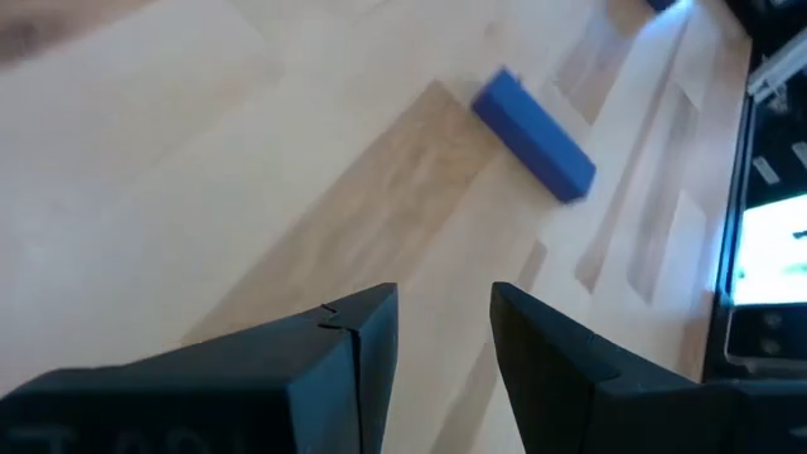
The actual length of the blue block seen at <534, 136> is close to 7.6 cm.
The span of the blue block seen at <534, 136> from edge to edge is 2.7 cm.
